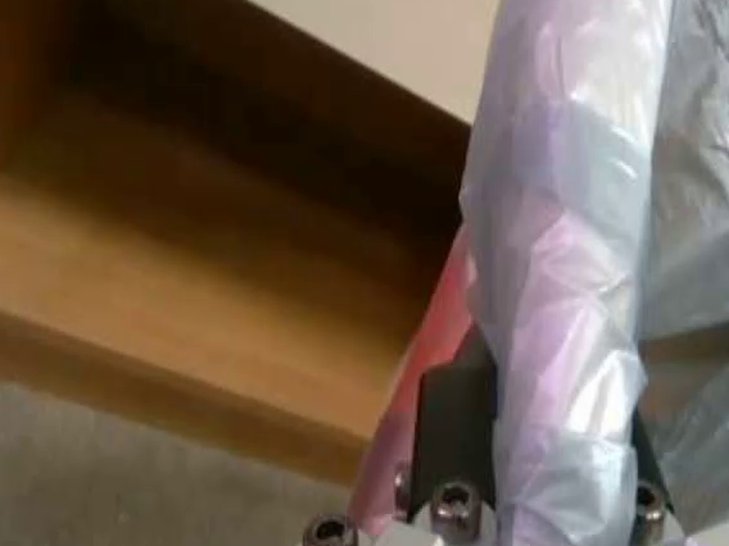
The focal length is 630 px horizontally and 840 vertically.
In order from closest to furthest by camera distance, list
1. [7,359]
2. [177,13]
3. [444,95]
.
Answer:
[444,95]
[7,359]
[177,13]

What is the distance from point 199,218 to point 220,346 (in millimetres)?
98

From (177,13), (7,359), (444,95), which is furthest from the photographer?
(177,13)

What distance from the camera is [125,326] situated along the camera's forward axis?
0.441 metres

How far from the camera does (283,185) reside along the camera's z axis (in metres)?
0.585

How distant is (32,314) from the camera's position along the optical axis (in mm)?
420

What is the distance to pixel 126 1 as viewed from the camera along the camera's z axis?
61.6 centimetres

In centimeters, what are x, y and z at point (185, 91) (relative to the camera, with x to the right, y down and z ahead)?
(-15.7, -12.0, 60.2)

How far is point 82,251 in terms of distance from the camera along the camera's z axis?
46.2cm

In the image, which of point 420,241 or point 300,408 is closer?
point 300,408

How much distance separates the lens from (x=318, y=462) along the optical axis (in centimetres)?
49.4

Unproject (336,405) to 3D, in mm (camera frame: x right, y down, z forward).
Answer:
(-19, 75, 472)

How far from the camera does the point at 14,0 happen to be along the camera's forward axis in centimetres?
42.4

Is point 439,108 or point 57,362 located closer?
point 439,108

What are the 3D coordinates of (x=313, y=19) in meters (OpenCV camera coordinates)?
(-0.022, -0.088, 0.307)

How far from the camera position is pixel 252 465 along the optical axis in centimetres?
49.2

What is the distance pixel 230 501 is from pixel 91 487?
9.0cm

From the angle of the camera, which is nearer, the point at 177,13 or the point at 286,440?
the point at 286,440

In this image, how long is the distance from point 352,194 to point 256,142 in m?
0.094

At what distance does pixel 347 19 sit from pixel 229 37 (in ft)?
1.149

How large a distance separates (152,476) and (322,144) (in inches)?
11.57

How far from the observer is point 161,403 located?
467 mm

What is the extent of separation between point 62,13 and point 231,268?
0.190m
